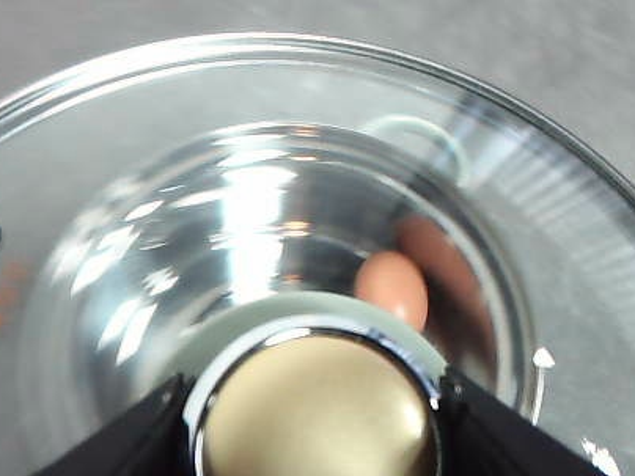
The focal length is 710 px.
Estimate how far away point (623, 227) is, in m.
0.215
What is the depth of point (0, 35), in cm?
58.1
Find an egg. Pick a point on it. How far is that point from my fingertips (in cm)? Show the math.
Where the fingertips would meet: pixel (314, 394), depth: about 13.3 cm
Egg: pixel (389, 280), depth: about 41.1 cm
Forward = object depth - fingertip depth = 41.1 - 13.3 = 27.8 cm
Right of the fingertips: about 4.3 cm
Down from the fingertips: about -1.0 cm
Total distance = sqrt(forward^2 + right^2 + down^2) = sqrt(27.8^2 + 4.3^2 + (-1.0)^2) = 28.1 cm
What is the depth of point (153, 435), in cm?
10.2
